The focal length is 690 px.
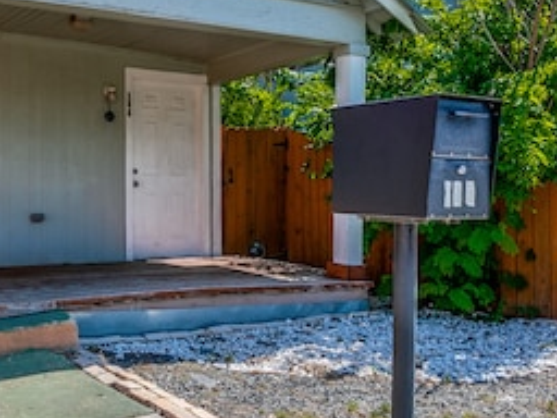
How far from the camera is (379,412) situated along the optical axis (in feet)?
11.6

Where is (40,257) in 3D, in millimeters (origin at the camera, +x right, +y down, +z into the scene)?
(-2413, 498, 6762)

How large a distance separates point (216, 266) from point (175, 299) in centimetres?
187

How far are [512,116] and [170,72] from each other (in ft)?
12.2

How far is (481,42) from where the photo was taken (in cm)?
616

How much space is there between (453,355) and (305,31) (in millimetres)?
2804

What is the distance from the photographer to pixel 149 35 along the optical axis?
6.83m

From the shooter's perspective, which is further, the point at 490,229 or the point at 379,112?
the point at 490,229

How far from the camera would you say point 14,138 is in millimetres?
6543

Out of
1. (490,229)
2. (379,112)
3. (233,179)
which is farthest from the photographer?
(233,179)

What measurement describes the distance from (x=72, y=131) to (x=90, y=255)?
1.31 m

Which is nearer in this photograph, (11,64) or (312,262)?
(11,64)

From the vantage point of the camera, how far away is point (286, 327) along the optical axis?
555 cm

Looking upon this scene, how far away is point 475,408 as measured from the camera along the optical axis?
375 centimetres

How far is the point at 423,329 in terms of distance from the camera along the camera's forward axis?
18.4ft

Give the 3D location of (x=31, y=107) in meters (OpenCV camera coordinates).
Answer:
(-2.49, -1.02, 6.64)

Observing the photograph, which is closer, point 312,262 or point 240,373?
point 240,373

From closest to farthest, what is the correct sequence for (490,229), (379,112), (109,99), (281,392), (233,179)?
(379,112)
(281,392)
(490,229)
(109,99)
(233,179)

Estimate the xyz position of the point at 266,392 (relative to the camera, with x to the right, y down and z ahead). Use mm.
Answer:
(-89, 953, 3771)

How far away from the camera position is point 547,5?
614 cm

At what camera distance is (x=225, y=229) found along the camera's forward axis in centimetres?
872

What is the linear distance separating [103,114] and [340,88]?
255cm

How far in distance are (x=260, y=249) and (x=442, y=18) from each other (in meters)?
3.68
